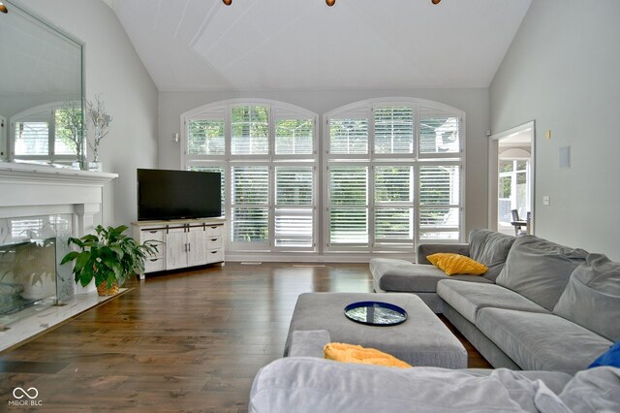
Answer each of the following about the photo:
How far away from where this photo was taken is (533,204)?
15.0 ft

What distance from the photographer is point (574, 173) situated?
375 centimetres

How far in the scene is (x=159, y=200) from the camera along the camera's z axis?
5.15 metres

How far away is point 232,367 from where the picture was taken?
2.38 meters

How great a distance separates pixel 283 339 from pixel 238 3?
4.45 metres

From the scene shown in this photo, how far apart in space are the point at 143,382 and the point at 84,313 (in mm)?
1779

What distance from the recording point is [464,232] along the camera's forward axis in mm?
5855

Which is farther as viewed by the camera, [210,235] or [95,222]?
[210,235]

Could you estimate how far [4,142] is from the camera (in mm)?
2990

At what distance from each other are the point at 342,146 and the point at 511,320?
4.30 meters

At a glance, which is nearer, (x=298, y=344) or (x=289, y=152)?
(x=298, y=344)

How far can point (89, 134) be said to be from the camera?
13.9 feet

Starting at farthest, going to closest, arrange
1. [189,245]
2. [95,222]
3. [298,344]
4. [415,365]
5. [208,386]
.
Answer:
1. [189,245]
2. [95,222]
3. [208,386]
4. [415,365]
5. [298,344]

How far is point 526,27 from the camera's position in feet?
15.3

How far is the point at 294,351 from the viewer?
1.30 metres

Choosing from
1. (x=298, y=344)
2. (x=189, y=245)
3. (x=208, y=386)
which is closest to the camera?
(x=298, y=344)

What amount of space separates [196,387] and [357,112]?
16.4ft

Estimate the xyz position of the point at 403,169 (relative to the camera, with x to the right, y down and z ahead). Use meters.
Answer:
(1.68, -0.67, 5.90)

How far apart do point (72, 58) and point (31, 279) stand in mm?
2559

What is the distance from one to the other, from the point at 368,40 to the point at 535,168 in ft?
10.0

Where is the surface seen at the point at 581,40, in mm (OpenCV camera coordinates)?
(2970, -1816, 3578)

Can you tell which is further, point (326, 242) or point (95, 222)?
point (326, 242)

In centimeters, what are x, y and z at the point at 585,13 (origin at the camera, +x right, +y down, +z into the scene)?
(297, -208, 353)
